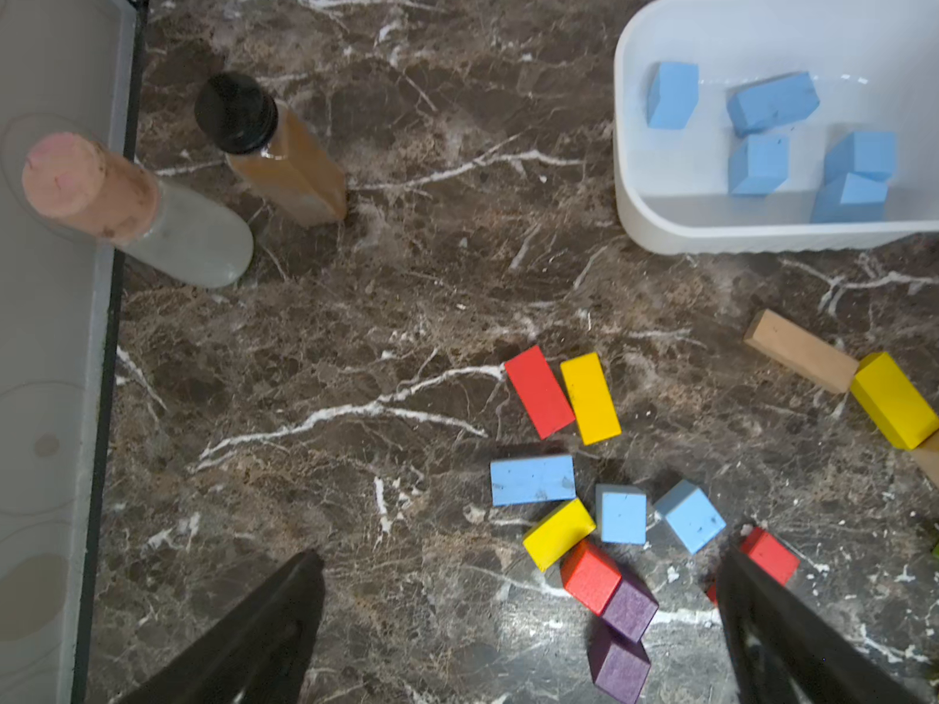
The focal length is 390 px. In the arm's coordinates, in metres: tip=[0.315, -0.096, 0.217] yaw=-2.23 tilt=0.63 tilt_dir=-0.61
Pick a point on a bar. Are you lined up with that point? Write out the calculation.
Bar: at (533, 480)
Where the gripper would land if lowered straight down: (528, 471)
Gap right in the picture ≈ 0.003 m
Gap up in the picture ≈ -0.006 m
Picture right, in the arm's axes = (cos(yaw), sin(yaw)) = (cos(-2.23), sin(-2.23)) = (-0.612, -0.790)
Picture up, in the arm's axes = (-sin(yaw), cos(yaw)) = (0.790, -0.612)
Move = gap right × picture right + gap up × picture up = 0.003 × (-0.612, -0.790) + (-0.006) × (0.790, -0.612) = (-0.007, 0.001) m
Target = tip + move = (0.315, -0.096) + (-0.007, 0.001) = (0.308, -0.095) m
Length of the move = √((-0.007)² + 0.001²) = 0.007 m
Lined up (within 0.02 m)? 0.007 < 0.02, so yes
